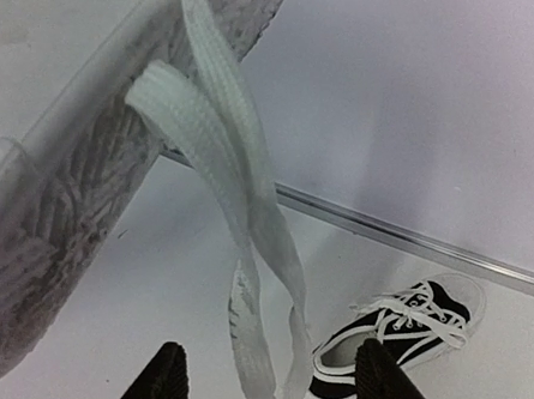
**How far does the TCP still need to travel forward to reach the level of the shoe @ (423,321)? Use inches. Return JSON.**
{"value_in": 7.8}

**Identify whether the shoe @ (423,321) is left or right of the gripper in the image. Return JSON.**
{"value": "right"}

